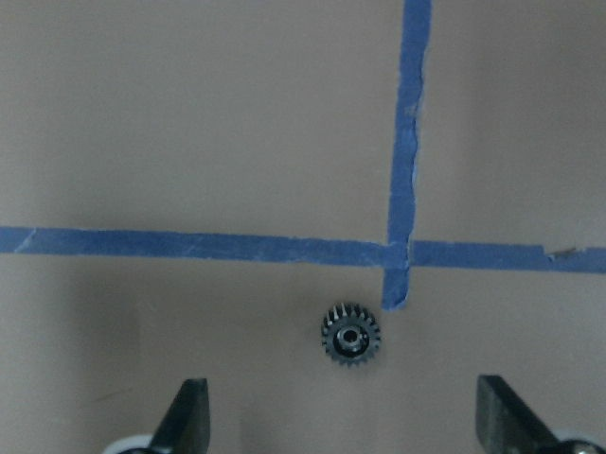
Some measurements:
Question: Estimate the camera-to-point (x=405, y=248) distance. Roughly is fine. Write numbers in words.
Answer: seventeen centimetres

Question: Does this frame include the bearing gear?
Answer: yes

